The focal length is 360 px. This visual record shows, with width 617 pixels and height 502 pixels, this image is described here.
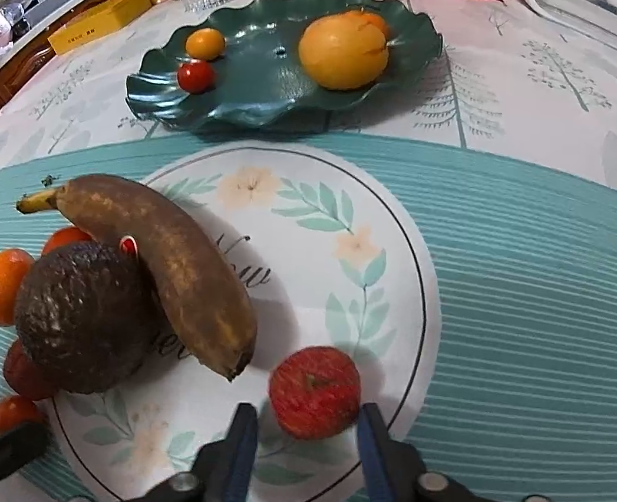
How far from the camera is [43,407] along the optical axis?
13.6 cm

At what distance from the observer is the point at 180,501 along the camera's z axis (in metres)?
0.062

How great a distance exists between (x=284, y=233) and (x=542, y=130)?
185 millimetres

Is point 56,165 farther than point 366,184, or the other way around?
point 56,165

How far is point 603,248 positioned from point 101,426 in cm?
26.5

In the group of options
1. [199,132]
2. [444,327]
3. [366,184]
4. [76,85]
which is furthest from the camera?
[76,85]

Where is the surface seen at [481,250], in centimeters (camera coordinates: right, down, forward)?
(7.9, -0.3, 15.2)

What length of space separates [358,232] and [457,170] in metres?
0.068

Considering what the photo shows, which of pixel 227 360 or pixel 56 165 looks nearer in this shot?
pixel 227 360

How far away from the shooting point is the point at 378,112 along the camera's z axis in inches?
8.35

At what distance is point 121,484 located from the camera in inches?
4.48

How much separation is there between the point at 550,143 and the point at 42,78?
0.676m

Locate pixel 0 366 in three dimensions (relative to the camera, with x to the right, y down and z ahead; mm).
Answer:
(-191, 59, 154)

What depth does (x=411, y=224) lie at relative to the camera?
164 millimetres

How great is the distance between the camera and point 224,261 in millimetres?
134

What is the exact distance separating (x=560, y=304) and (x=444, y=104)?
145 millimetres

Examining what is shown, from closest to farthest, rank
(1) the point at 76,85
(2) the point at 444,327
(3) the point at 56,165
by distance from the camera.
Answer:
1. (2) the point at 444,327
2. (3) the point at 56,165
3. (1) the point at 76,85

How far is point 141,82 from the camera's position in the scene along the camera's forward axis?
0.805 ft

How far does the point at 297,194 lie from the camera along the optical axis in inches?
7.14

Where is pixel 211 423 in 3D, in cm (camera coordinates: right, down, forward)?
(-3.9, 6.6, 12.6)

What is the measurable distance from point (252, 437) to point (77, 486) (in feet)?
0.329

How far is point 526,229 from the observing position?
155 millimetres

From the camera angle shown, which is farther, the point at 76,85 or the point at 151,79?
the point at 76,85
